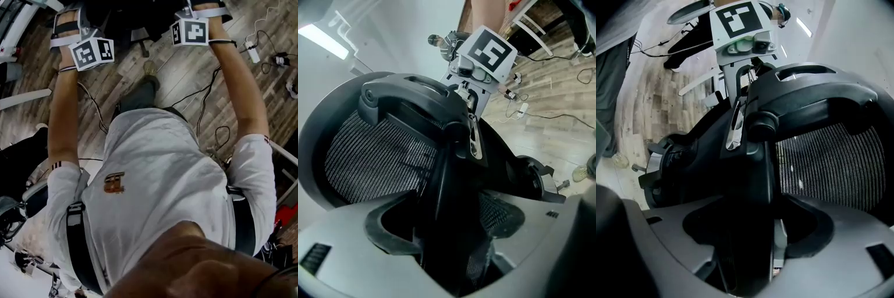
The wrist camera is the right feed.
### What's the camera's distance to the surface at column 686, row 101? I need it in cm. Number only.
133

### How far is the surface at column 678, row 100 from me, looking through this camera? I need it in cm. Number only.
116

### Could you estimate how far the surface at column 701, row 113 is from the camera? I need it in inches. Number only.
66

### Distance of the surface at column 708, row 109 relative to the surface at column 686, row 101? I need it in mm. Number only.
563

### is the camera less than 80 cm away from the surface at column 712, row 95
No.

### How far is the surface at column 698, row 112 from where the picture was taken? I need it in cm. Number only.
159

